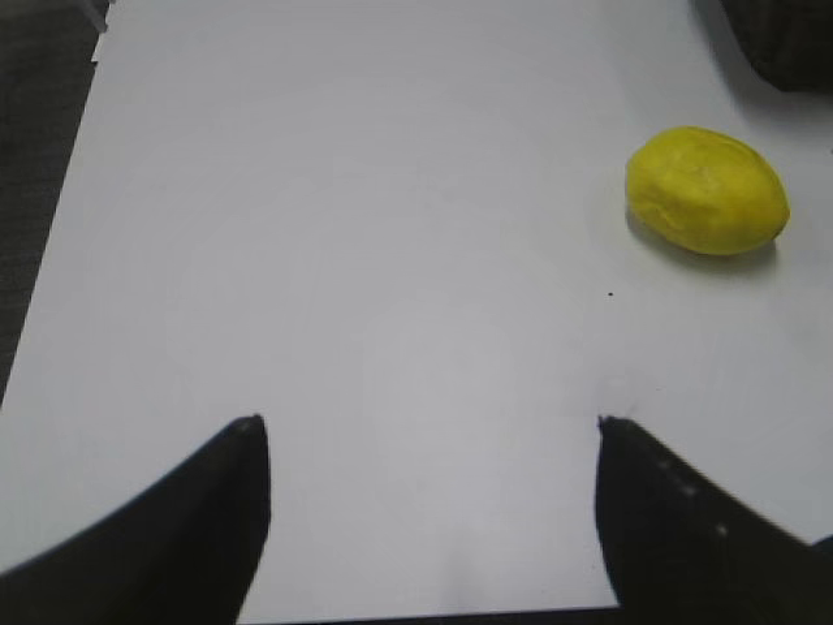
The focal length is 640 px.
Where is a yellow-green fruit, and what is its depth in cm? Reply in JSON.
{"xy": [706, 192], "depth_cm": 33.3}
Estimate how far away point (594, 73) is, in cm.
44.4
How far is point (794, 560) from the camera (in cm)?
7.3
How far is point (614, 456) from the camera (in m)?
0.107
